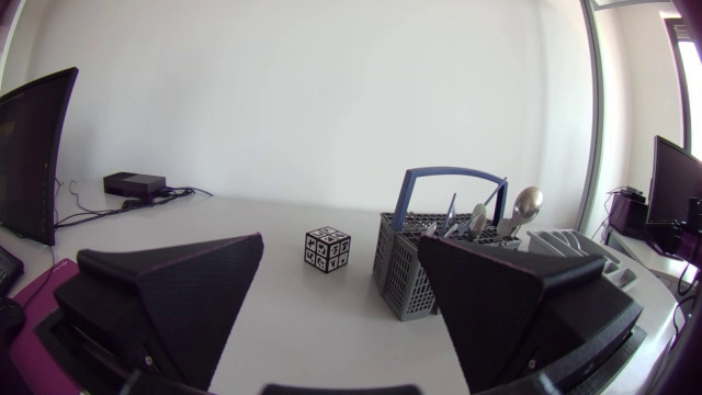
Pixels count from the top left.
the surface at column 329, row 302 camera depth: 34.2 cm.
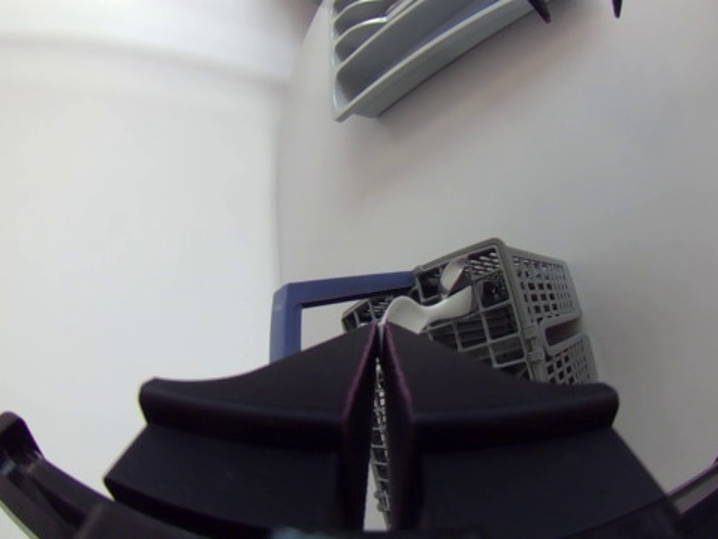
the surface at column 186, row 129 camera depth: 60.1 cm.
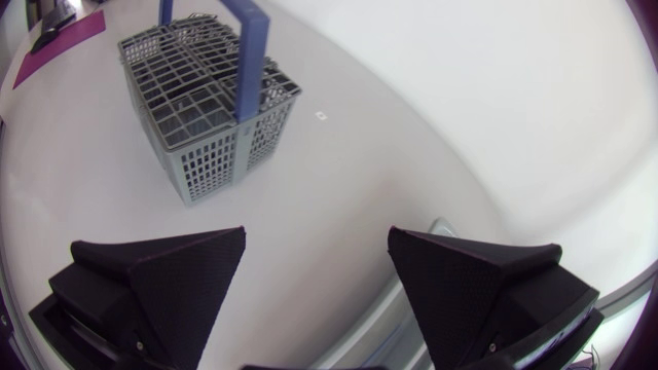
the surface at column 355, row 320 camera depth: 24.0 cm.
